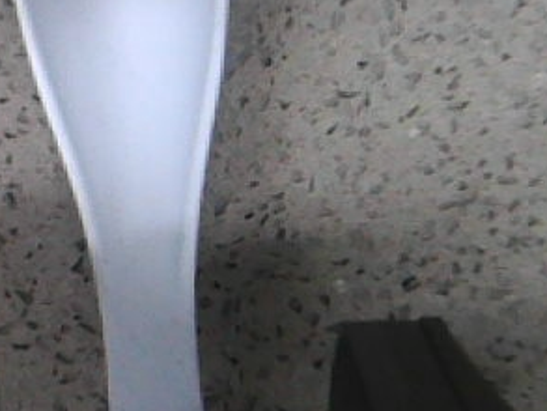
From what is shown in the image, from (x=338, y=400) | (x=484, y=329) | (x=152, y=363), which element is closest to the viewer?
(x=338, y=400)

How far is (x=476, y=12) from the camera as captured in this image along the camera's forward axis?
17.4cm

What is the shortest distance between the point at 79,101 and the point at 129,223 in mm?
22

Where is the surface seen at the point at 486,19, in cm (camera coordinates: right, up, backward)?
(3.8, 3.4, -17.4)

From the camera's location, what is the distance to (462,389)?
9.6cm

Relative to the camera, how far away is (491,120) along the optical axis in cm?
17.4

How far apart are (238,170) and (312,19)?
0.102 ft

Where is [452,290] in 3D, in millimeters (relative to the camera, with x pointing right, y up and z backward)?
(32, -15, -172)

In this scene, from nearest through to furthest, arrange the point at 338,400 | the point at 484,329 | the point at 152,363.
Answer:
1. the point at 338,400
2. the point at 152,363
3. the point at 484,329

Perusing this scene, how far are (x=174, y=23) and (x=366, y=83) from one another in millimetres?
39

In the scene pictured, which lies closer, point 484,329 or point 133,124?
point 133,124

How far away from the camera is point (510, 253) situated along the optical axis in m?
0.174

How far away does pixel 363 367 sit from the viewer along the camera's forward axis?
9.8 cm

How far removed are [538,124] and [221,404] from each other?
7.6cm

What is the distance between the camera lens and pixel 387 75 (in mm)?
172

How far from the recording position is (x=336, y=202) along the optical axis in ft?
0.559

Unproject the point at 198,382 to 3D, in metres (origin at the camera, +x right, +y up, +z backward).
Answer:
(-0.012, -0.029, -0.151)

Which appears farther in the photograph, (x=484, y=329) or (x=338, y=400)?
(x=484, y=329)

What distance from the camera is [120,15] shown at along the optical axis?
15.1cm

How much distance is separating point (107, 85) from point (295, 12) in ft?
0.132

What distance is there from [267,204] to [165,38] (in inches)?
1.44

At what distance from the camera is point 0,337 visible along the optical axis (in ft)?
0.530

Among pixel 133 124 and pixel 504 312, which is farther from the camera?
pixel 504 312
